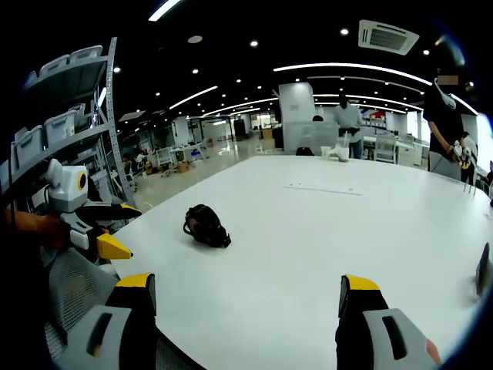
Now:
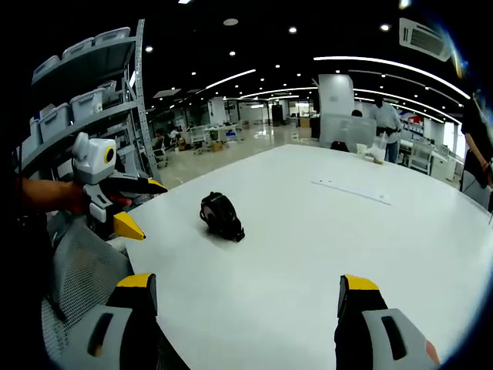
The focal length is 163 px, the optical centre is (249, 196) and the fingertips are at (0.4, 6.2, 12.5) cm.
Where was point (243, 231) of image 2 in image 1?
[229, 237]
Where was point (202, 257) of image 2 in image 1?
[193, 267]
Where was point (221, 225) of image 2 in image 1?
[208, 233]
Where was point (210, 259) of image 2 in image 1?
[200, 268]
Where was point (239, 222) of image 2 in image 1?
[224, 229]
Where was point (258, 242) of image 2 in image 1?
[244, 248]
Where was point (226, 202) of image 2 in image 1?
[210, 211]
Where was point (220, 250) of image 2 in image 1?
[209, 258]
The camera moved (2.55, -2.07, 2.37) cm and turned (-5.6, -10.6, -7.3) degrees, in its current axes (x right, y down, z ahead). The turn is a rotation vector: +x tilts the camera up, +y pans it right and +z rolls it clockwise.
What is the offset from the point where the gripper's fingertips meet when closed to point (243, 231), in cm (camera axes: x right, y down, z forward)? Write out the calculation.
Same point in image 1: (229, 237)
Lens distortion: small
Corrected for the turn = (229, 237) rotated by (5.6, 10.6, 7.3) degrees = (255, 219)
Shift in x = 255 - 243 = 12 px
Pixels from centre = 255 - 249 = 6 px
Depth = (focal length * move right - pixels from centre * move ahead) / shift = (163 * 2.55 - 6 * 2.37) / 12 = (415.65 - 14.22) / 12 = 401.43 / 12 = 33.5 cm
Right of the camera = (x - centre x) * depth / focal length = (243 - 249) * 33.5 / 163 = -1.2 cm
Down from the camera = (y - centre y) * depth / focal length = (231 - 196) * 33.5 / 163 = 7.2 cm
From the fingertips = (right, down, depth) - fingertips = (-1.2, 7.2, 33.5) - (0.4, 6.2, 12.5) = (-1.6, 1.0, 21.0) cm
Between the fingers? no
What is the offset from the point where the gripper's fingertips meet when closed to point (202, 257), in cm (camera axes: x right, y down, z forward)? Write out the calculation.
Same point in image 1: (193, 267)
Lens distortion: too large to triangulate
Estimated depth ~ 29.3 cm
Right of the camera ~ -9.0 cm
Down from the camera ~ 11.8 cm
From the fingertips = (right, down, depth) - fingertips = (-9.0, 11.8, 29.3) - (0.4, 6.2, 12.5) = (-9.4, 5.6, 16.8) cm
Between the fingers? no
